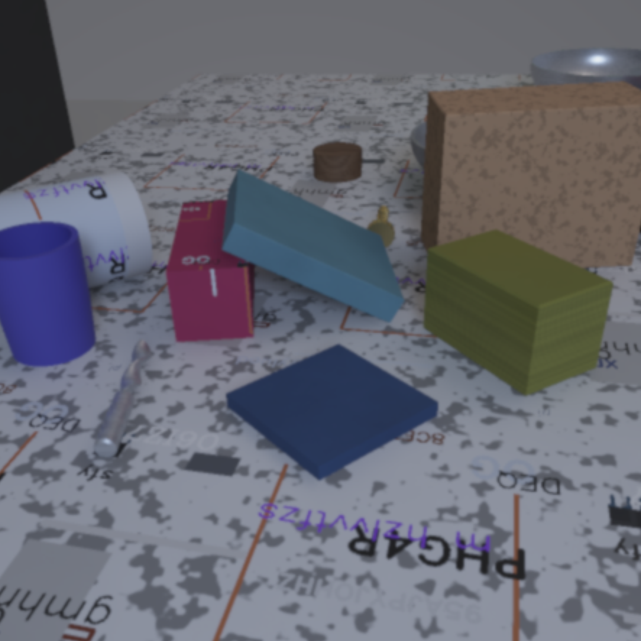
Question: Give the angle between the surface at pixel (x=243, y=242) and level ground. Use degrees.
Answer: 90

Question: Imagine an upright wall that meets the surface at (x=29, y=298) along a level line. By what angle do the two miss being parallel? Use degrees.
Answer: 2

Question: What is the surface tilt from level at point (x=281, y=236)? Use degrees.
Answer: 28

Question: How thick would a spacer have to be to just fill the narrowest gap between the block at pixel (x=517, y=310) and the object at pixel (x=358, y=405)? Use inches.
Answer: 1.7

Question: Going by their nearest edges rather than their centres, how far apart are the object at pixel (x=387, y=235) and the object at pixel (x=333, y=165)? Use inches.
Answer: 3.7

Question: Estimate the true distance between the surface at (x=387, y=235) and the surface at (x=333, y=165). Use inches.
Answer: 5.6

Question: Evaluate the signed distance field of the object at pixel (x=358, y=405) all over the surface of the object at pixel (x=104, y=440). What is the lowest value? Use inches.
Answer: 1.7

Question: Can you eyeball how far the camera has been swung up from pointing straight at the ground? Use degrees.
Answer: 61

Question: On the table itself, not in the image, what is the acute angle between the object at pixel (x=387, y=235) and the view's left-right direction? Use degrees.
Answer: 83

